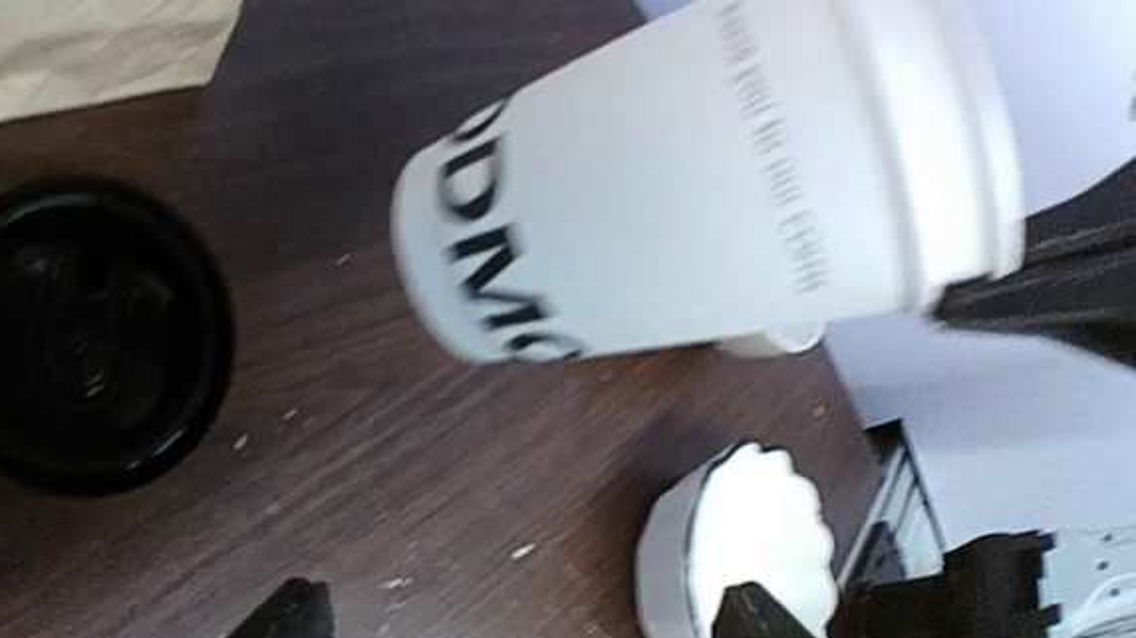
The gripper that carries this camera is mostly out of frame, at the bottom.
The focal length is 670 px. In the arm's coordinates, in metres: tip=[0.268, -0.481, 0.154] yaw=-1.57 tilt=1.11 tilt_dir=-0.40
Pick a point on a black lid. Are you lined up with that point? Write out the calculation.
Black lid: at (78, 309)
Going straight down, the gripper lands at: (257, 613)
Offset right in the image ≈ -0.078 m
Offset up in the image ≈ 0.073 m
Image right, in the arm's axes = (cos(yaw), sin(yaw)) = (cos(-1.57), sin(-1.57)) = (0.001, -1.000)
Image up, in the arm's axes = (-sin(yaw), cos(yaw)) = (1.000, 0.001)
Move = offset right × image right + offset up × image up = -0.078 × (0.001, -1.000) + 0.073 × (1.000, 0.001) = (0.073, 0.078) m
Target = tip + move = (0.268, -0.481) + (0.073, 0.078) = (0.341, -0.403) m
Distance to move = √(0.073² + 0.078²) = 0.107 m
Lined up (within 0.02 m)? 0.107 ≥ 0.02, so no
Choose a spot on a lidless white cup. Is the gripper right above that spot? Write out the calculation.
Lidless white cup: at (789, 154)
Going straight down, the gripper lands at: (257, 613)
Offset right in the image ≈ 0.020 m
Offset up in the image ≈ 0.070 m
Image right, in the arm's axes = (cos(yaw), sin(yaw)) = (cos(-1.57), sin(-1.57)) = (0.001, -1.000)
Image up, in the arm's axes = (-sin(yaw), cos(yaw)) = (1.000, 0.001)
Move = offset right × image right + offset up × image up = 0.020 × (0.001, -1.000) + 0.070 × (1.000, 0.001) = (0.070, -0.020) m
Target = tip + move = (0.268, -0.481) + (0.070, -0.020) = (0.338, -0.501) m
Distance to move = √(0.070² + (-0.020)²) = 0.073 m
Lined up (within 0.02 m)? 0.073 ≥ 0.02, so no
